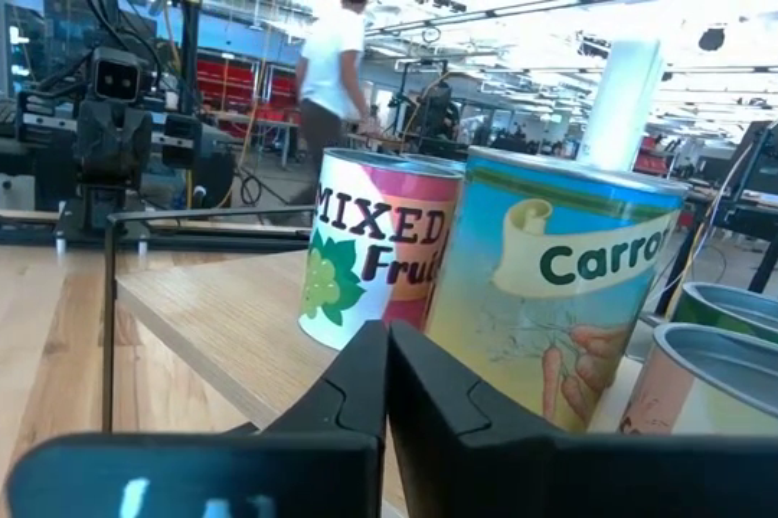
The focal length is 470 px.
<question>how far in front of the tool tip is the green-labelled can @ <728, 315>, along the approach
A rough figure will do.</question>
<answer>About 7 centimeters</answer>
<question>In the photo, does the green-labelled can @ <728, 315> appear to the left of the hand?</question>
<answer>Nope</answer>
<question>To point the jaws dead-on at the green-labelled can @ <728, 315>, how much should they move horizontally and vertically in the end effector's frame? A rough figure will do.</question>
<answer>14 centimeters to the right / 3 centimeters down</answer>
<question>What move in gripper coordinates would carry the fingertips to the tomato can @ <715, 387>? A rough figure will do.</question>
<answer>9 centimeters to the right / 2 centimeters down / 1 centimeter forward</answer>
